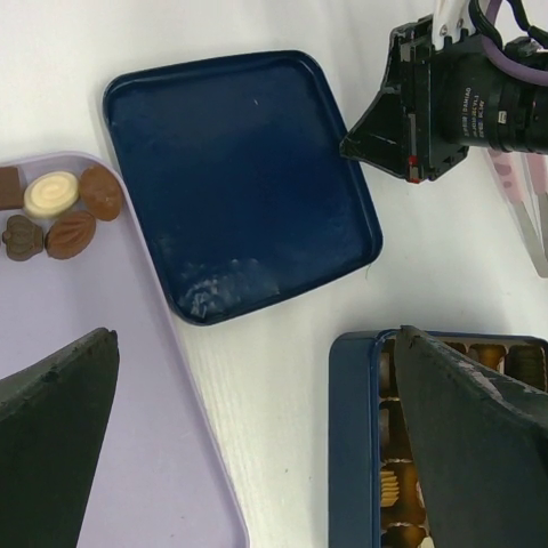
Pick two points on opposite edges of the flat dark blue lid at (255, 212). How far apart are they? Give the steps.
Physical size ~ 19.3 cm
Opposite edges: (201, 60), (286, 299)
Size in the image = sqrt((286 - 201)**2 + (299 - 60)**2) = 254 px
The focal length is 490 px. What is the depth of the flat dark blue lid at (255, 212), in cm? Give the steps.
Distance = focal length * physical size / size in the image = 490 * 19.3 / 254 = 37.2 cm
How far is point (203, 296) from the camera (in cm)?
35.0
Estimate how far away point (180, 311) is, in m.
0.340
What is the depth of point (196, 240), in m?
0.354
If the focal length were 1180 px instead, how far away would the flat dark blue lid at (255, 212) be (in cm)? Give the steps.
Distance = focal length * physical size / size in the image = 1180 * 19.3 / 254 = 89.7 cm
